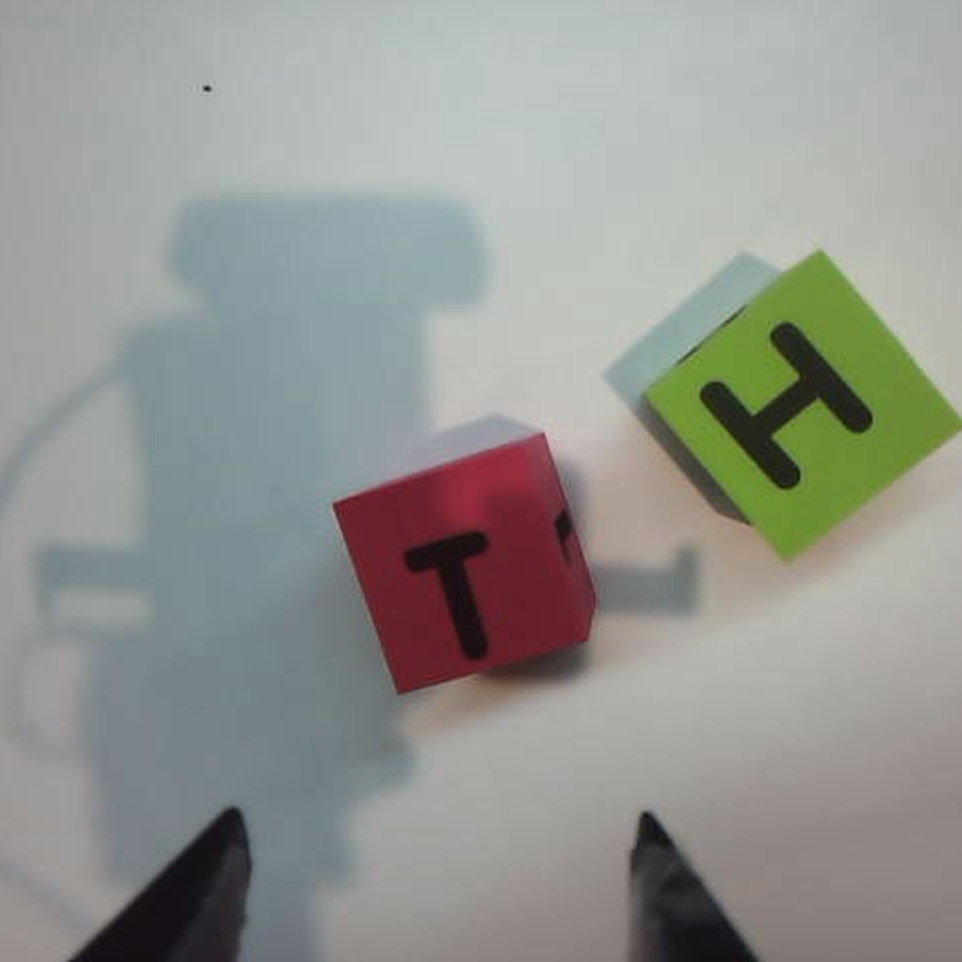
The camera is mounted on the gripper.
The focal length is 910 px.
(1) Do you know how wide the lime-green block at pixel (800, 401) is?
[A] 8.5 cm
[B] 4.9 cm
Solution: B
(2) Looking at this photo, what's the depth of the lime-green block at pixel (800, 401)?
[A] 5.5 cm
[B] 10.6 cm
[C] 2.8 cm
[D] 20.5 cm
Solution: D
